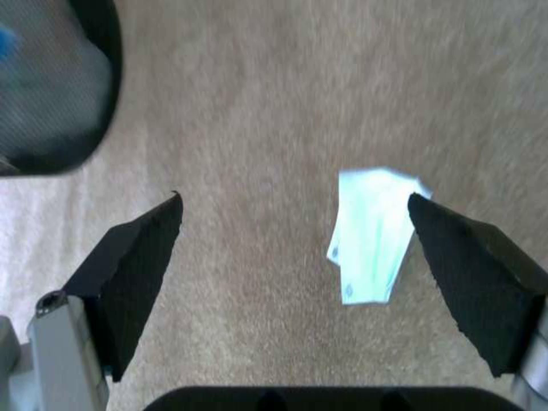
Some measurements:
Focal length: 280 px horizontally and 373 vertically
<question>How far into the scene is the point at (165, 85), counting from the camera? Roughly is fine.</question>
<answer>about 19 in</answer>
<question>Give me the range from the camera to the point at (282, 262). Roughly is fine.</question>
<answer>about 12 in</answer>
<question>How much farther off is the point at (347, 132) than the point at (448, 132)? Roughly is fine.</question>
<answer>about 2 in</answer>
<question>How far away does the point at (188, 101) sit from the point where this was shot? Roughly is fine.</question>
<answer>about 17 in</answer>
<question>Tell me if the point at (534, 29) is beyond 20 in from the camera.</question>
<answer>nope</answer>
